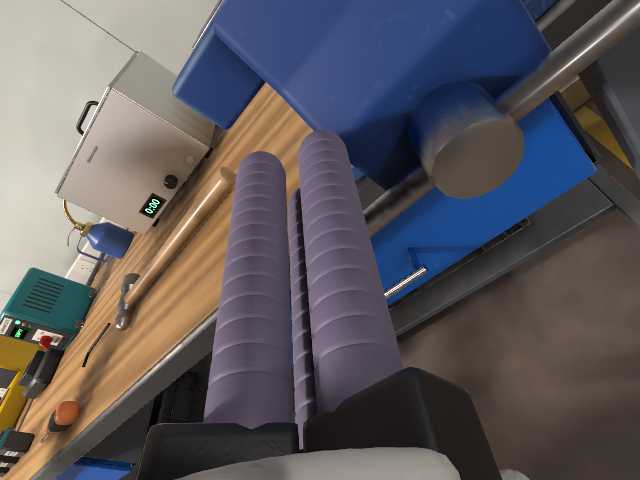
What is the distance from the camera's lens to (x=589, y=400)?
75.0 cm

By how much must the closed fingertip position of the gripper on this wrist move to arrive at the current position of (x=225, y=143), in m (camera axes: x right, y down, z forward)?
(-0.152, -0.137, 0.490)

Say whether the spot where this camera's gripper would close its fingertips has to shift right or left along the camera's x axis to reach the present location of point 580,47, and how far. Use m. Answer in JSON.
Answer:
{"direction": "right", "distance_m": 0.079}

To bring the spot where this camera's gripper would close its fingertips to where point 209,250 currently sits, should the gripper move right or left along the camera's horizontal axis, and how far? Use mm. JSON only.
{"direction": "left", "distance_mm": 121}

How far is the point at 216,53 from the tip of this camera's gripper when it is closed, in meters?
0.054

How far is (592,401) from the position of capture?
0.746 metres

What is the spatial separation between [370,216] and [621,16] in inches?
3.44

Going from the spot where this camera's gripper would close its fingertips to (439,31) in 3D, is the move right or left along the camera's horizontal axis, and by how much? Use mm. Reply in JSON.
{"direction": "right", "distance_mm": 46}

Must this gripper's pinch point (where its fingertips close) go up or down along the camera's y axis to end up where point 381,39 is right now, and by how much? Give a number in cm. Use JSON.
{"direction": "up", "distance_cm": 3.9}

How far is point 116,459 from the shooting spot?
2.332 ft

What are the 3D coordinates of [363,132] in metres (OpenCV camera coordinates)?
(0.016, -0.040, 0.137)

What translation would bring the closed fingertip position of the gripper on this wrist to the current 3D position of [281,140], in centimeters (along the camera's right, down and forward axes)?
(-3.4, -8.4, 27.3)

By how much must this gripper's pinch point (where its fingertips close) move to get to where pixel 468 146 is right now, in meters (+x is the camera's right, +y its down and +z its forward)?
(0.052, 0.000, -0.029)

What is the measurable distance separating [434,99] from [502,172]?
32mm

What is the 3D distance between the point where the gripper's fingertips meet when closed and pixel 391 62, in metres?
0.048

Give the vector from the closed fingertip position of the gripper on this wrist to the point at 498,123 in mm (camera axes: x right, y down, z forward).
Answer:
(59, -6, -33)

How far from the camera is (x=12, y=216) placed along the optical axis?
117.9cm

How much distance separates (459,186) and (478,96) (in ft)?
0.091

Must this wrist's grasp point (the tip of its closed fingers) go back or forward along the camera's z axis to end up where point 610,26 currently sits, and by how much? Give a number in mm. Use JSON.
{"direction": "back", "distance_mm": 42}

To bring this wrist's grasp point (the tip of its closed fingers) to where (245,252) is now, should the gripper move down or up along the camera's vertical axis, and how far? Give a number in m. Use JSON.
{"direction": "down", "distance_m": 0.030}
